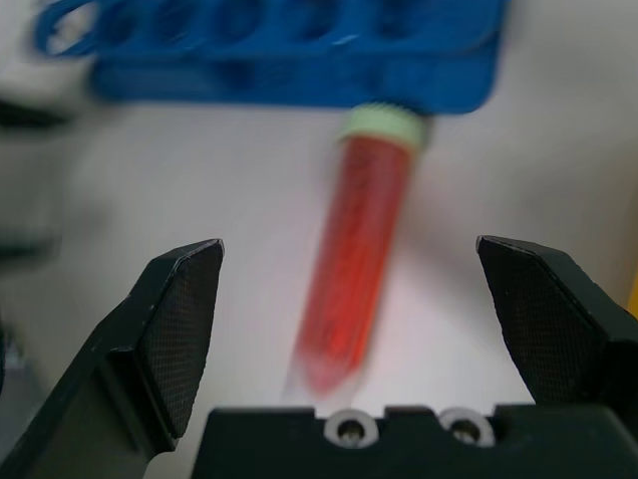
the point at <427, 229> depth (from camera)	17.0 cm
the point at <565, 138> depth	16.0 cm
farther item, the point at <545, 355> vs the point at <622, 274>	the point at <622, 274>
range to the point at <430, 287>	16.4 cm
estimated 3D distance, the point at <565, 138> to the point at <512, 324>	10.9 cm
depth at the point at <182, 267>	7.9 cm
